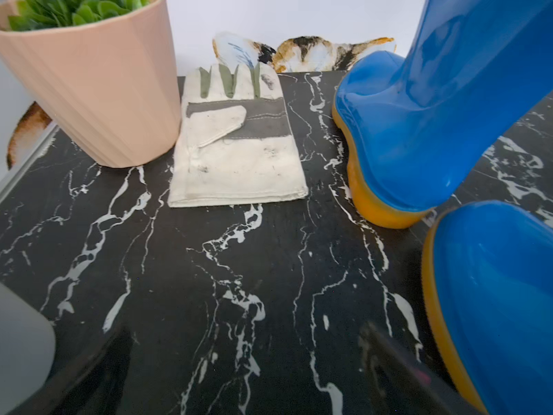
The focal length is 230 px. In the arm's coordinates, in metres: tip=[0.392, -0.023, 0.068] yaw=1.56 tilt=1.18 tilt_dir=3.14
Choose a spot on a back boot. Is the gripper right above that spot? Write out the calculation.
Back boot: pixel (425, 125)
Going straight down, the gripper lands at: (248, 361)
Gap right in the image ≈ 0.107 m
Gap up in the image ≈ 0.098 m
Image right, in the arm's axes = (cos(yaw), sin(yaw)) = (cos(1.56), sin(1.56)) = (0.011, 1.000)
Image up, in the arm's axes = (-sin(yaw), cos(yaw)) = (-1.000, 0.011)
Move = gap right × image right + gap up × image up = 0.107 × (0.011, 1.000) + 0.098 × (-1.000, 0.011) = (-0.097, 0.108) m
Target = tip + move = (0.392, -0.023) + (-0.097, 0.108) = (0.295, 0.085) m
Length of the move = √((-0.097)² + 0.108²) = 0.145 m
Lined up (within 0.02 m)? 0.145 ≥ 0.02, so no
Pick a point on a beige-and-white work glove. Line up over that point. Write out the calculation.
Beige-and-white work glove: pixel (237, 154)
Going straight down, the gripper lands at: (248, 361)
Gap right in the image ≈ -0.011 m
Gap up in the image ≈ 0.177 m
Image right, in the arm's axes = (cos(yaw), sin(yaw)) = (cos(1.56), sin(1.56)) = (0.011, 1.000)
Image up, in the arm's axes = (-sin(yaw), cos(yaw)) = (-1.000, 0.011)
Move = gap right × image right + gap up × image up = -0.011 × (0.011, 1.000) + 0.177 × (-1.000, 0.011) = (-0.177, -0.009) m
Target = tip + move = (0.392, -0.023) + (-0.177, -0.009) = (0.215, -0.032) m
Length of the move = √((-0.177)² + (-0.009)²) = 0.177 m
Lined up before the move (within 0.02 m)? 0.177 ≥ 0.02, so no
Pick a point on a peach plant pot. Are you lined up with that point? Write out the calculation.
Peach plant pot: pixel (94, 90)
Going straight down, the gripper lands at: (248, 361)
Gap right in the image ≈ -0.114 m
Gap up in the image ≈ 0.149 m
Image right, in the arm's axes = (cos(yaw), sin(yaw)) = (cos(1.56), sin(1.56)) = (0.011, 1.000)
Image up, in the arm's axes = (-sin(yaw), cos(yaw)) = (-1.000, 0.011)
Move = gap right × image right + gap up × image up = -0.114 × (0.011, 1.000) + 0.149 × (-1.000, 0.011) = (-0.150, -0.112) m
Target = tip + move = (0.392, -0.023) + (-0.150, -0.112) = (0.242, -0.135) m
Length of the move = √((-0.150)² + (-0.112)²) = 0.187 m
Lined up (within 0.02 m)? 0.187 ≥ 0.02, so no
